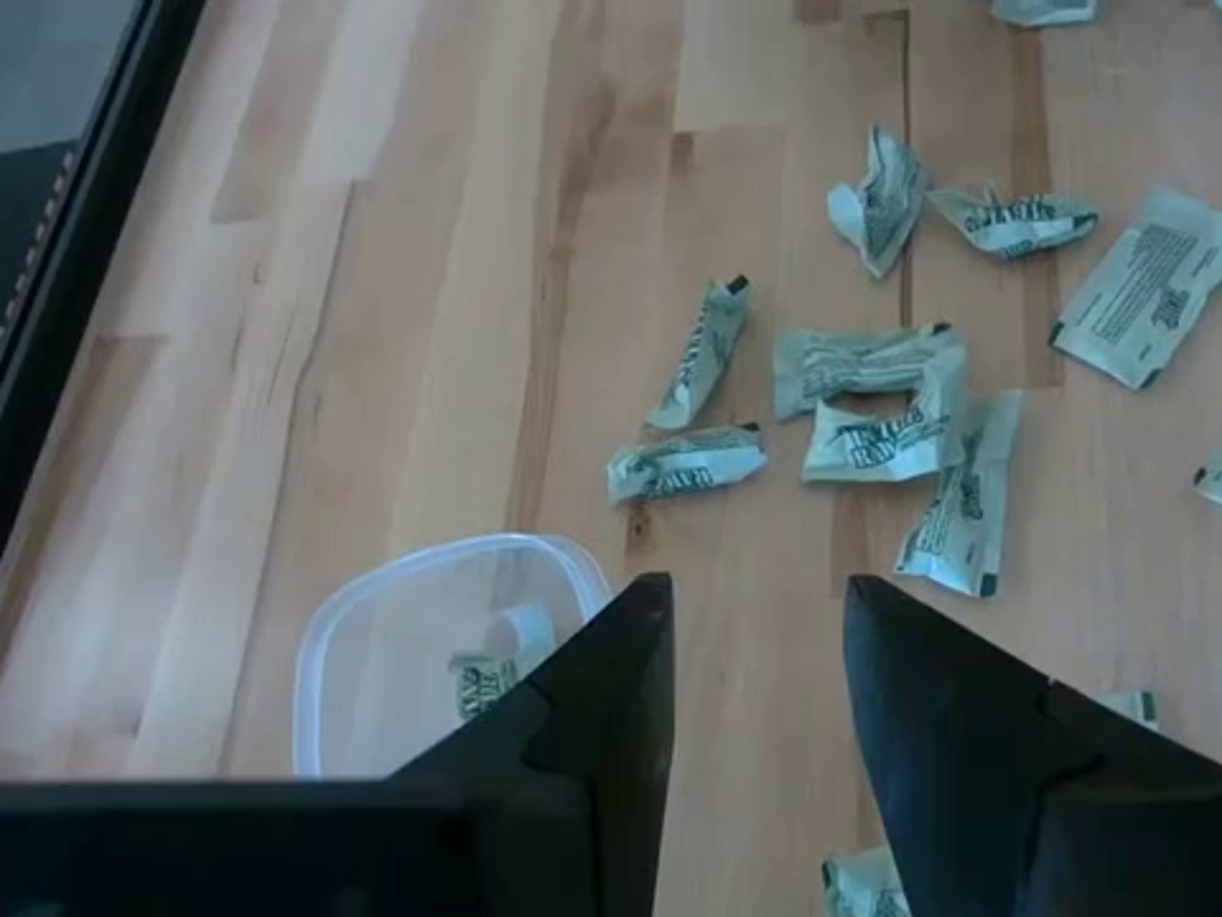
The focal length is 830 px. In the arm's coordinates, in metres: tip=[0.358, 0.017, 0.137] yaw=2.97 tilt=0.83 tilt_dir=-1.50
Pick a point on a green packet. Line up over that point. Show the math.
Green packet: at (706, 459)
Spot straight below the gripper: (850, 740)
Offset right in the image ≈ -0.034 m
Offset up in the image ≈ 0.080 m
Image right, in the arm's axes = (cos(yaw), sin(yaw)) = (cos(2.97), sin(2.97)) = (-0.985, 0.171)
Image up, in the arm's axes = (-sin(yaw), cos(yaw)) = (-0.171, -0.985)
Move = offset right × image right + offset up × image up = -0.034 × (-0.985, 0.171) + 0.080 × (-0.171, -0.985) = (0.020, -0.085) m
Target = tip + move = (0.358, 0.017) + (0.020, -0.085) = (0.378, -0.068) m
Length of the move = √(0.020² + (-0.085)²) = 0.087 m
Lined up before moving (within 0.02 m)? 0.087 ≥ 0.02, so no
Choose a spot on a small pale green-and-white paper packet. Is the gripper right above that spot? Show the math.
Small pale green-and-white paper packet: at (953, 543)
Spot straight below the gripper: (850, 740)
Offset right in the image ≈ 0.033 m
Offset up in the image ≈ 0.048 m
Image right, in the arm's axes = (cos(yaw), sin(yaw)) = (cos(2.97), sin(2.97)) = (-0.985, 0.171)
Image up, in the arm's axes = (-sin(yaw), cos(yaw)) = (-0.171, -0.985)
Move = offset right × image right + offset up × image up = 0.033 × (-0.985, 0.171) + 0.048 × (-0.171, -0.985) = (-0.041, -0.042) m
Target = tip + move = (0.358, 0.017) + (-0.041, -0.042) = (0.317, -0.025) m
Length of the move = √((-0.041)² + (-0.042)²) = 0.059 m
Lined up (within 0.02 m)? 0.059 ≥ 0.02, so no
